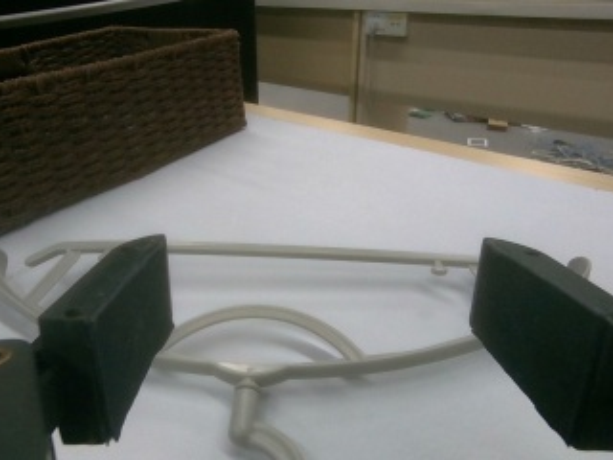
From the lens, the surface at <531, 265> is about 0.083 m away.
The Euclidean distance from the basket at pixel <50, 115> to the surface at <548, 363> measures 0.406 m.
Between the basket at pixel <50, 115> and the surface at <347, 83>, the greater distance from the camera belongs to the surface at <347, 83>.
